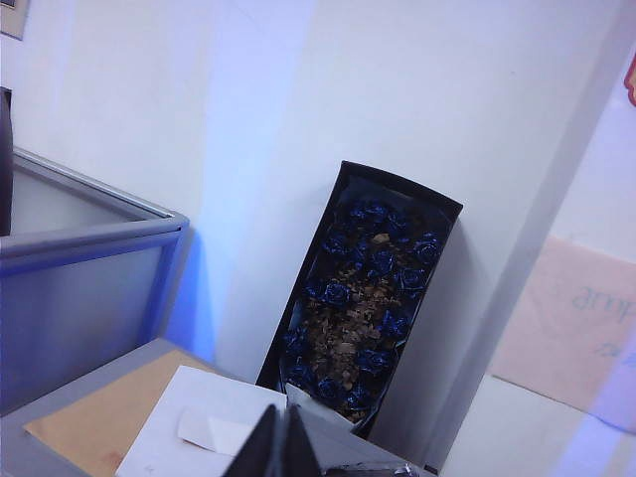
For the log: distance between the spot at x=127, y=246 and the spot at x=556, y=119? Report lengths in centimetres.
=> 75.1 cm
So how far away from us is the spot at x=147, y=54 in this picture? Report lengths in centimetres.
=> 95.7 cm
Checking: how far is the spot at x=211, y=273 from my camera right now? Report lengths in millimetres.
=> 968 mm
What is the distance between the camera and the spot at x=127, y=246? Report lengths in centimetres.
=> 76.3 cm
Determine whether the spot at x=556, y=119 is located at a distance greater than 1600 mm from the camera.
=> nope
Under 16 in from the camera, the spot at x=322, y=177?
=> nope
